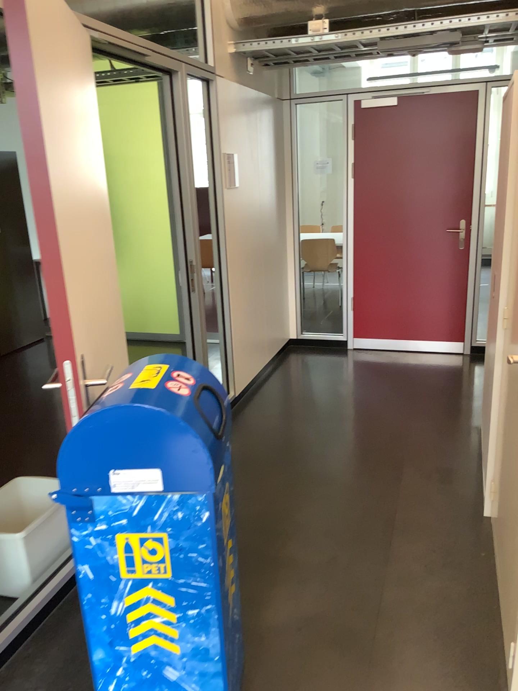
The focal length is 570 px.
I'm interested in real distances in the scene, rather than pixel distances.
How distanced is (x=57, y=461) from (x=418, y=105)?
163 inches

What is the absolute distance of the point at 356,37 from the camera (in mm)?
3438

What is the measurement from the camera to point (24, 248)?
7.43 ft

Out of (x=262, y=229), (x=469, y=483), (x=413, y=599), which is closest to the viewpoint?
(x=413, y=599)

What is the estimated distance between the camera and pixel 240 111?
405 centimetres

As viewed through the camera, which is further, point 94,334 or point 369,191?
point 369,191

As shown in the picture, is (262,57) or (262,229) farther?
(262,229)

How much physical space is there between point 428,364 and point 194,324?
2243 mm

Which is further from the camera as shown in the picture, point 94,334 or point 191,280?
point 191,280

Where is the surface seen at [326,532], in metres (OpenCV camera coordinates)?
(0.31, 0.87, 2.58)

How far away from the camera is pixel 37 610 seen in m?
2.13

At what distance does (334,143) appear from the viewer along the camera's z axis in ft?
15.9

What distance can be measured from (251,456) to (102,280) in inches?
66.9

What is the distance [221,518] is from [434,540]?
1.38 meters

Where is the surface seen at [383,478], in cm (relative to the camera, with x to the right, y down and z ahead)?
(66, 73, 301)

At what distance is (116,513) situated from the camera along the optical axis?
1.40 metres

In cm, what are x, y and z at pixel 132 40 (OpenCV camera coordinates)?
(-52, -124, 240)

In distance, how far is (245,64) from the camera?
13.3ft

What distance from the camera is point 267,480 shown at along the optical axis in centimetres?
305

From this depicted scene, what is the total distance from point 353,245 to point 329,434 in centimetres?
203

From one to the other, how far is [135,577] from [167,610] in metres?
0.12

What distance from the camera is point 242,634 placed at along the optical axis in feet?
6.63

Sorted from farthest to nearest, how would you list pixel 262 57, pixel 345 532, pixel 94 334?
1. pixel 262 57
2. pixel 345 532
3. pixel 94 334
